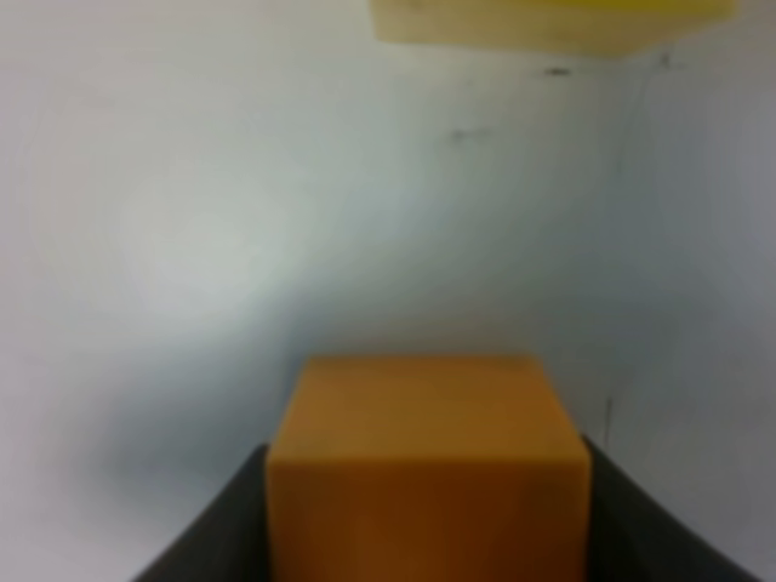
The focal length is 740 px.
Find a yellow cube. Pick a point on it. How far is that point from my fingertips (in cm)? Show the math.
Where the fingertips would meet: pixel (405, 475), depth ~ 12.0 cm
Yellow cube: pixel (546, 22), depth ~ 12.0 cm
Forward = object depth - fingertip depth = 12.0 - 12.0 = 0.0 cm
Right of the fingertips ~ 2.3 cm
Down from the fingertips ~ -7.3 cm
Total distance = sqrt(forward**2 + right**2 + down**2) = sqrt(0.0**2 + 2.3**2 + (-7.3)**2) = 7.7 cm
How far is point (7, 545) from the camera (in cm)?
14.2
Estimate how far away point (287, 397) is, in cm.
13.5
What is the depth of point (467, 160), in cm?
12.6
